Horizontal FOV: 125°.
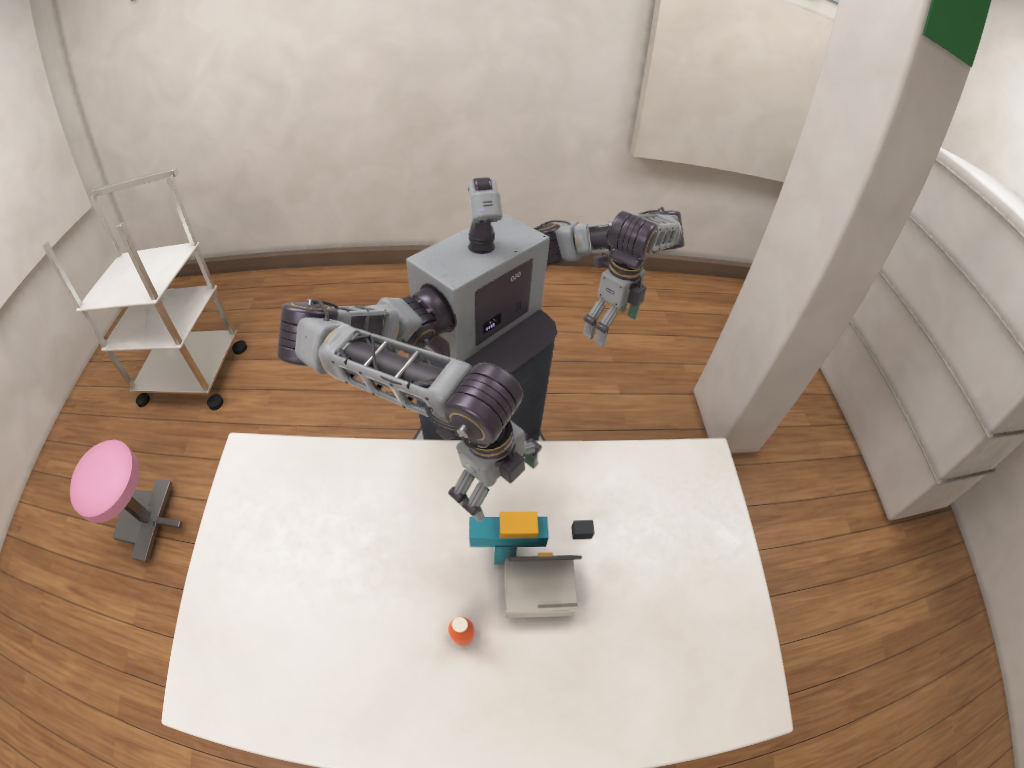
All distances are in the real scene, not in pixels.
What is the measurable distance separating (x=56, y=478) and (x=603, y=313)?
12.181ft

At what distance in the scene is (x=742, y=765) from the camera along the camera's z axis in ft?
4.213

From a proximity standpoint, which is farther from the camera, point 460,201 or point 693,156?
point 460,201

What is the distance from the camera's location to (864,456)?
225.3 centimetres

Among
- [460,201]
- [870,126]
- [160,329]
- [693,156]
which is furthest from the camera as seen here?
[460,201]

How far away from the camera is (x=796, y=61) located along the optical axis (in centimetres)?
198.0

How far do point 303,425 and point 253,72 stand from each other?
2.167m

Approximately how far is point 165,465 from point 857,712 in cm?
369.4

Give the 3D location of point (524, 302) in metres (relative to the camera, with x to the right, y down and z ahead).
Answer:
(0.035, -0.228, 1.300)

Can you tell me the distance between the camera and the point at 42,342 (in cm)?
200.4

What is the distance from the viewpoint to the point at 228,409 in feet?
7.613

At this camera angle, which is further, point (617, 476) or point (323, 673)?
point (617, 476)

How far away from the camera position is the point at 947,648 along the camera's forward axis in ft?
4.773

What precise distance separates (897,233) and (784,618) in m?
1.683

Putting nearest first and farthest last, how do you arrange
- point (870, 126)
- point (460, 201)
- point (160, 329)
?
point (870, 126), point (160, 329), point (460, 201)

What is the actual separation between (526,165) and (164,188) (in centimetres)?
266.6

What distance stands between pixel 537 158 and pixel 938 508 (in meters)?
3.409

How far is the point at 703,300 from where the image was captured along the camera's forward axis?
3.122 metres

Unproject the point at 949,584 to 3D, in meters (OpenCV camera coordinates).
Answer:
(2.540, 1.164, 1.694)

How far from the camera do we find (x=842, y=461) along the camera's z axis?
7.420 feet

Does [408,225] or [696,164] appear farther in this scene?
[408,225]

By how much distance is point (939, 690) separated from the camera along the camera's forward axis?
4.316 feet

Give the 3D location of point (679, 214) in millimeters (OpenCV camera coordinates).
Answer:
(430, -435, 1099)
